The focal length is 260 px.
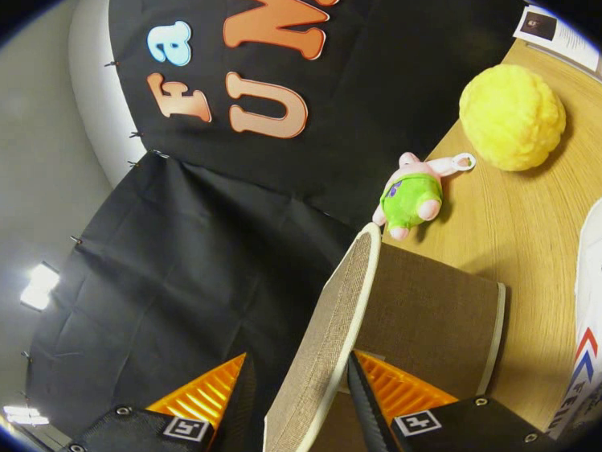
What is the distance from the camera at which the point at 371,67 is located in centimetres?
55.8

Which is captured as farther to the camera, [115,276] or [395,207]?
[115,276]

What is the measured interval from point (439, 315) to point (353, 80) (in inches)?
27.83

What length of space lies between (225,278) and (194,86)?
892mm

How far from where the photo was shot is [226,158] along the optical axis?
1.200 metres

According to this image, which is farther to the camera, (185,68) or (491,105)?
(185,68)

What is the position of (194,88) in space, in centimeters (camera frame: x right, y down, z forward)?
(-41.5, -63.1, 84.9)

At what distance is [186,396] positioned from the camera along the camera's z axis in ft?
0.257

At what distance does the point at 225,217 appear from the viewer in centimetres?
115.3

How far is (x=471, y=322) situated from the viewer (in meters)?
0.177

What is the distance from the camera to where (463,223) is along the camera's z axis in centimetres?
36.7

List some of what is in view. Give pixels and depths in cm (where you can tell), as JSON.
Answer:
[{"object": "pale rounded column", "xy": [94, 67]}, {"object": "wooden tabletop", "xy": [524, 219], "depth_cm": 22.7}, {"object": "black cloth", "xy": [194, 268], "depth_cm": 100.6}, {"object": "printed sheet", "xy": [568, 43]}, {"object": "plain grey wall", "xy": [10, 211]}]

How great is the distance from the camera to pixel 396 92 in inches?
23.70

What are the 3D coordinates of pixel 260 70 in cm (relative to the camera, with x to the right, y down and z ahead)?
(-12.3, -56.6, 69.0)

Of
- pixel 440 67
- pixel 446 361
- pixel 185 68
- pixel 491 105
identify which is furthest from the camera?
pixel 185 68

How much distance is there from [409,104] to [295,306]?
881 millimetres

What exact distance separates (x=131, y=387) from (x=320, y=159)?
1.266 meters

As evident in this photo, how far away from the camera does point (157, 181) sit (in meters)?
1.281
